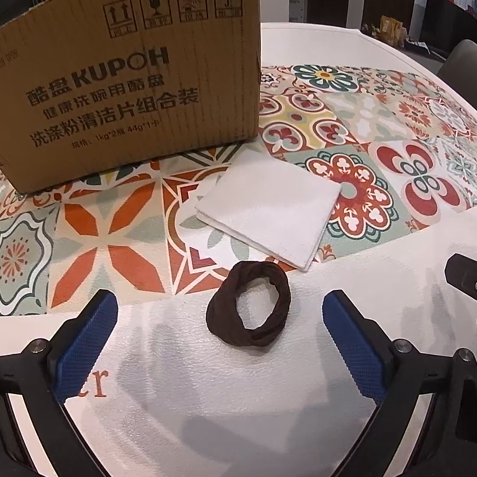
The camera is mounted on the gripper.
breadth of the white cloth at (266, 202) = 8.2 centimeters
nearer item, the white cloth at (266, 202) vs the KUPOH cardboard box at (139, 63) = the KUPOH cardboard box
